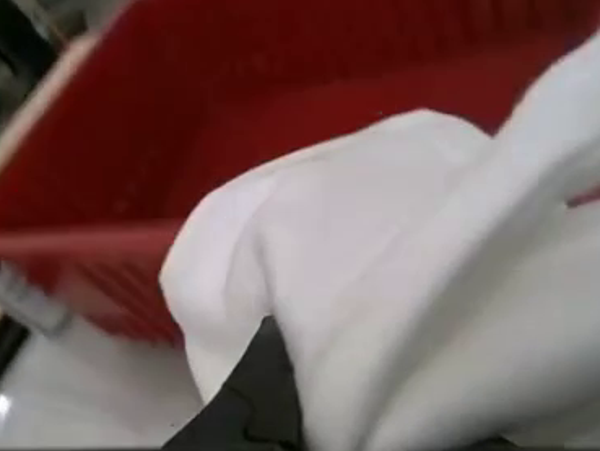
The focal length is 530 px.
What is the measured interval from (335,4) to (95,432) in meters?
0.558

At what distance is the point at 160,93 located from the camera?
0.708m

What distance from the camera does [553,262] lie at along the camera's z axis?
99mm

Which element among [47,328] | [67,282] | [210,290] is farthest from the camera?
[47,328]

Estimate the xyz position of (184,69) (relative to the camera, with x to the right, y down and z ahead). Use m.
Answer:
(-0.164, -0.220, 0.742)

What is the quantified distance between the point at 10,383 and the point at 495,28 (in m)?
0.740

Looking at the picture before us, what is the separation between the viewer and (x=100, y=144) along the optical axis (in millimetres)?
625

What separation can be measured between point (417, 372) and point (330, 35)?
0.631m

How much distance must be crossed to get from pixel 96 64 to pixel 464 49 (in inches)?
17.03

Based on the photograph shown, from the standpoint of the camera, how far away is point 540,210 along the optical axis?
3.88 inches

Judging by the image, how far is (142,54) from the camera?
0.687 meters

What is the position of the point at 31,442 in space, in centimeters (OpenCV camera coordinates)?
(-31.7, 25.5, 58.1)

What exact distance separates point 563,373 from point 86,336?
0.674 metres

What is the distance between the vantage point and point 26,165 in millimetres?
547

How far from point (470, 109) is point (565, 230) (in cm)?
50.1

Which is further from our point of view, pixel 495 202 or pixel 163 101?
pixel 163 101

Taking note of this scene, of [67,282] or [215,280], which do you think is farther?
[67,282]

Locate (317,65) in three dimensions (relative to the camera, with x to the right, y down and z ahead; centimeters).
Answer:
(2.1, -20.6, 69.7)

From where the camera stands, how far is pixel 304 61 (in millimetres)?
699

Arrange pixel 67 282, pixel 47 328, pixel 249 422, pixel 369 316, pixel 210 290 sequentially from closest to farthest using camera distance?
pixel 249 422, pixel 369 316, pixel 210 290, pixel 67 282, pixel 47 328

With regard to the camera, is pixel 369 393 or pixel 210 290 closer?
pixel 369 393

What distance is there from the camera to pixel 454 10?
59.3 cm

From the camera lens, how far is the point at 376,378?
7.7cm
